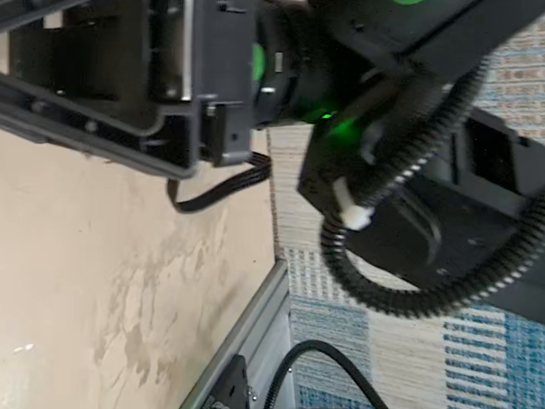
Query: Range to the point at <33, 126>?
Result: 131 mm.
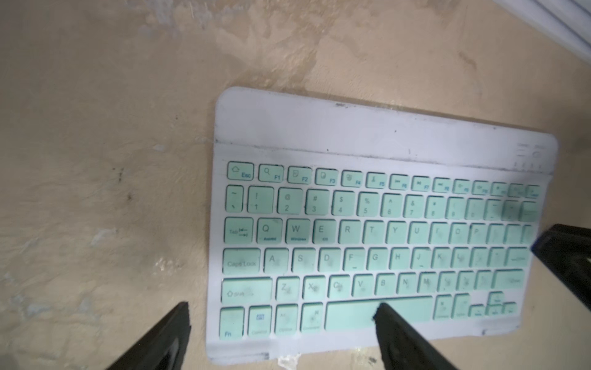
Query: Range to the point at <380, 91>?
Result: 120 mm.
